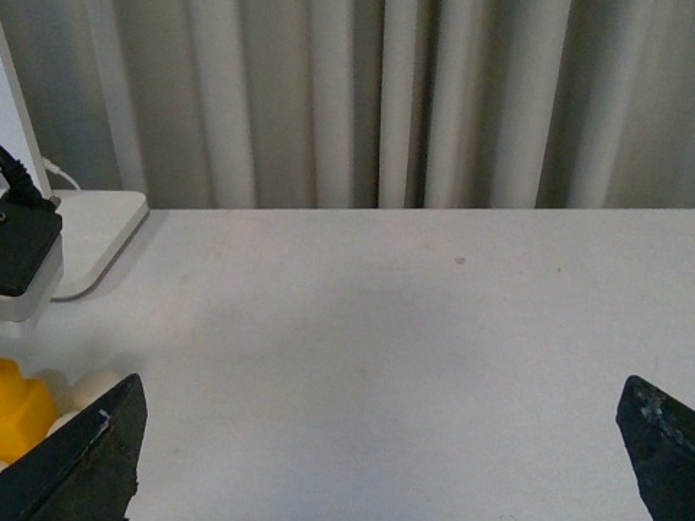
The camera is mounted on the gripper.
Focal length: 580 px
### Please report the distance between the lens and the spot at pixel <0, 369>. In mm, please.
241

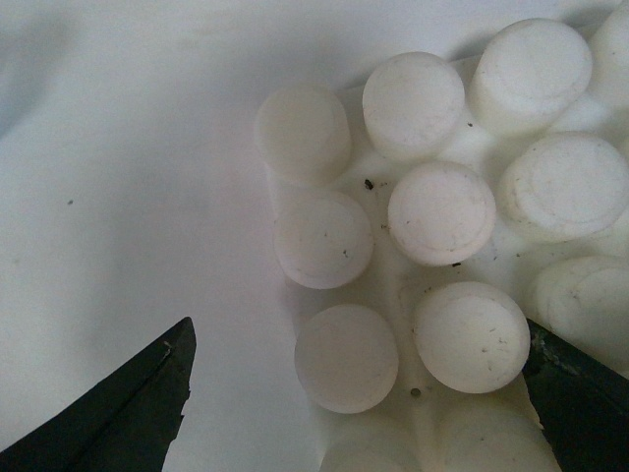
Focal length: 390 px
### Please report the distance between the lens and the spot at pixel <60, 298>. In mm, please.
138

